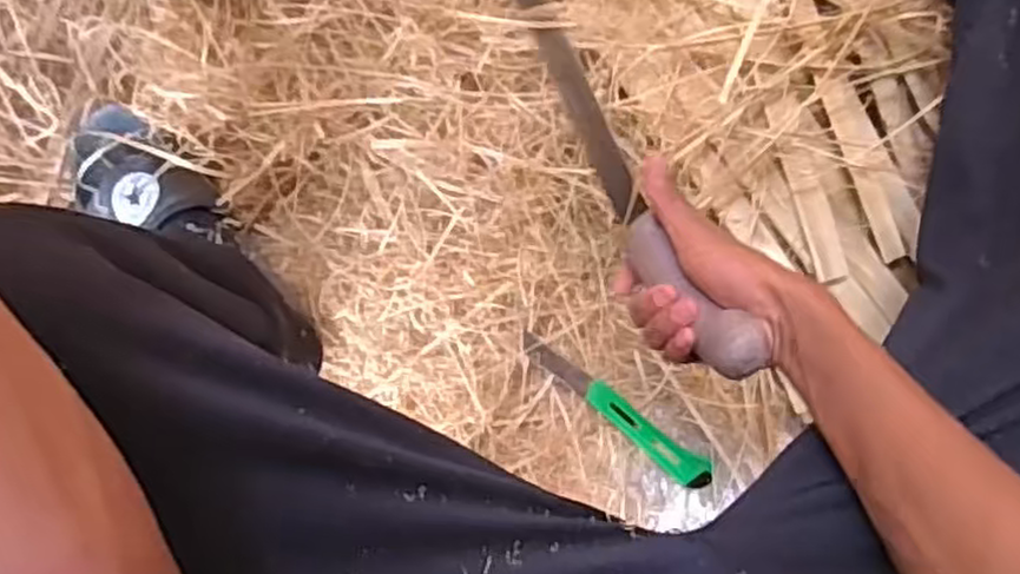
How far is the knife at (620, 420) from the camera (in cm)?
74.2
